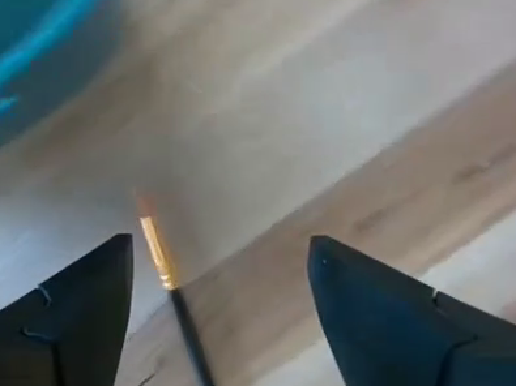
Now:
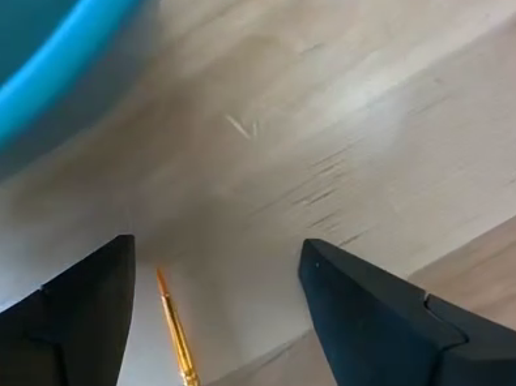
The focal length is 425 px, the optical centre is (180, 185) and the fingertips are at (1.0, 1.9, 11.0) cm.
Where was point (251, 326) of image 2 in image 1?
[218, 236]
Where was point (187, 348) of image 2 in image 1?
[165, 254]
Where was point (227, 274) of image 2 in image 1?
[193, 196]
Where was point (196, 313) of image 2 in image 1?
[172, 228]
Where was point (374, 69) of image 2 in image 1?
[285, 36]
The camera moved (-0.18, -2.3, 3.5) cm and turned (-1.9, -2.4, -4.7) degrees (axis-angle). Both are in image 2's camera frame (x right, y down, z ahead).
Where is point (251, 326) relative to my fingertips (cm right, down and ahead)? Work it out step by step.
Same point in image 1: (218, 236)
Lens distortion: small
Corrected for the turn = (218, 236) rotated by (1.9, 2.4, 4.7) degrees = (232, 226)
Parallax in y = 226 − 326 = -100 px
Pixels from centre = 226 − 185 = 41 px
Depth = (focal length × move down − pixels from centre × move ahead) / parallax = (425 × (-2.3) − 41 × 3.5) / (-100) = (-977.5 − 143.5) / (-100) = -1121 / (-100) = 11.2 cm
Right of the camera = (x − centre x) × depth / focal length = (251 − 180) × 11.2 / 425 = 1.9 cm
Down from the camera = (y − centre y) × depth / focal length = (326 − 185) × 11.2 / 425 = 3.7 cm
Offset = (right, down, depth) − fingertips = (1.9, 3.7, 11.2) − (1.0, 1.9, 11.0) = (0.9, 1.8, 0.2) cm
Between the fingers? no
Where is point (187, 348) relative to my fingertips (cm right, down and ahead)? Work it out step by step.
Same point in image 1: (165, 254)
Lens distortion: small
Corrected for the turn = (165, 254) rotated by (1.9, 2.4, 4.7) degrees = (178, 239)
Parallax in y = 239 − 348 = -109 px
Pixels from centre = 239 − 185 = 54 px
Depth = (focal length × move down − pixels from centre × move ahead) / parallax = (425 × (-2.3) − 54 × 3.5) / (-109) = (-977.5 − 189) / (-109) = -1166.5 / (-109) = 10.7 cm
Right of the camera = (x − centre x) × depth / focal length = (187 − 180) × 10.7 / 425 = 0.2 cm
Down from the camera = (y − centre y) × depth / focal length = (348 − 185) × 10.7 / 425 = 4.1 cm
Offset = (right, down, depth) − fingertips = (0.2, 4.1, 10.7) − (1.0, 1.9, 11.0) = (-0.8, 2.2, -0.3) cm
Between the fingers? no
